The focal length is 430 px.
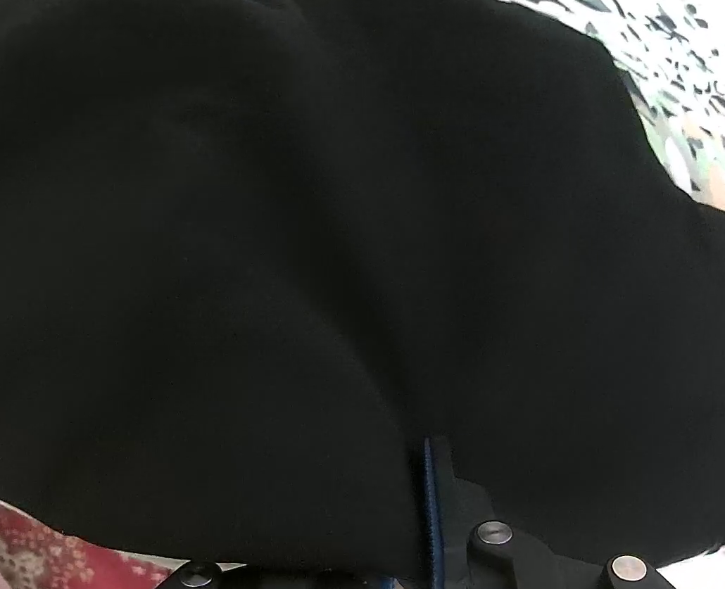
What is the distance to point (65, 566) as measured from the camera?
1.361 feet

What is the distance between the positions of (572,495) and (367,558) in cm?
9.4

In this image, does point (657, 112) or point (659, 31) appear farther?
point (659, 31)

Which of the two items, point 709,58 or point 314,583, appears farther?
point 709,58

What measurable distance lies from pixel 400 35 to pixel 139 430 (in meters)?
0.162

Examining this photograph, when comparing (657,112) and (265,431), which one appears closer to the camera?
(265,431)

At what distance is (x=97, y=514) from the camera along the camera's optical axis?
7.6 centimetres

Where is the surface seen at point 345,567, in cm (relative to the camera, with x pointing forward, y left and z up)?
(6.6, 0.4, -4.8)

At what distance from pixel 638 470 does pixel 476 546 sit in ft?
0.358

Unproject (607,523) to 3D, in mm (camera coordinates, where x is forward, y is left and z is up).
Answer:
(123, -88, -82)

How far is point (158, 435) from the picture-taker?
8.3cm

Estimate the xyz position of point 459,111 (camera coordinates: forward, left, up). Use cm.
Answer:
(14.8, -3.4, 6.8)

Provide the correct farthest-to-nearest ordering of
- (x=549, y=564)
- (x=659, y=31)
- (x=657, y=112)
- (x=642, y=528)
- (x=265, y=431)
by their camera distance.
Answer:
(x=659, y=31) > (x=657, y=112) > (x=642, y=528) > (x=265, y=431) > (x=549, y=564)

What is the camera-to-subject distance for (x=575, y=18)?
0.802ft

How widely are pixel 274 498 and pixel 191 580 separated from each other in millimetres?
23

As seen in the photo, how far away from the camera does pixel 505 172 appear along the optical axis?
146 millimetres

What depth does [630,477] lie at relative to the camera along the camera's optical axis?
0.129m

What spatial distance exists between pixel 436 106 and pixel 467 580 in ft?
0.483

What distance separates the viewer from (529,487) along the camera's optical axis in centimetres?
12.3

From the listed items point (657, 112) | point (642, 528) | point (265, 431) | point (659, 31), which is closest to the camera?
point (265, 431)

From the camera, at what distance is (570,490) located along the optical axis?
125 millimetres

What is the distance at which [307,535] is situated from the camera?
0.224 feet

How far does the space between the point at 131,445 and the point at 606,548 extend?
156 mm
